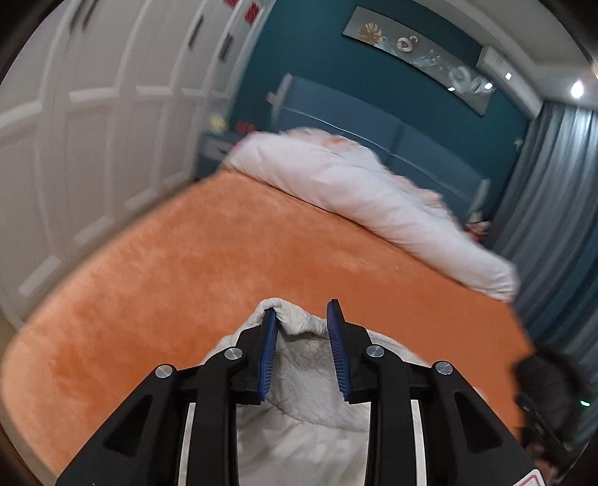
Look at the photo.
How far does the spot at pixel column 117, row 353 lie from the point of view of this shot? Answer: 23 cm
Work out how far the spot at pixel column 385, row 206 is from the camera's viewpoint. Answer: 86 cm
How far is the spot at pixel column 351, row 89 from where the picture was taken? Answer: 141 cm
